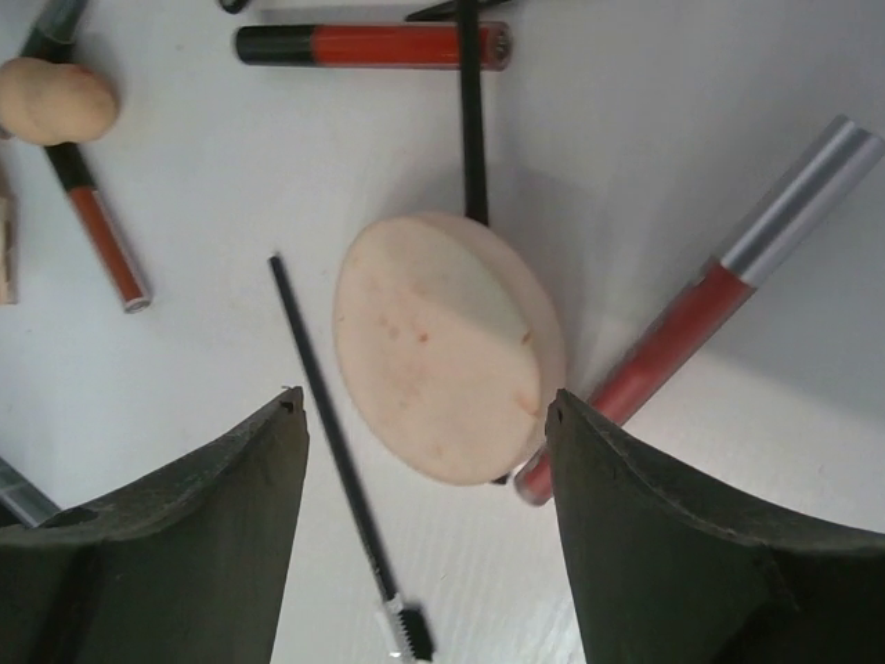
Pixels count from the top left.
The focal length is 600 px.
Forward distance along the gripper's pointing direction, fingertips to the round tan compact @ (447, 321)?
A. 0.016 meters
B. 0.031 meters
B. 0.031 meters
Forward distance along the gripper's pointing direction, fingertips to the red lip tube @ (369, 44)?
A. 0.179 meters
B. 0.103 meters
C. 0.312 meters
B. 0.103 meters
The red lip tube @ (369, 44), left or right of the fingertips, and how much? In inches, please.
0.7 inches to the left
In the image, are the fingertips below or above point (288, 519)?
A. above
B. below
A. above
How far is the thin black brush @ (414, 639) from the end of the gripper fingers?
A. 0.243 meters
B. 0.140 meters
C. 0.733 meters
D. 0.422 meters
B. 0.140 meters
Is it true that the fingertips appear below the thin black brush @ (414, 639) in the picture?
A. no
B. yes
A. no
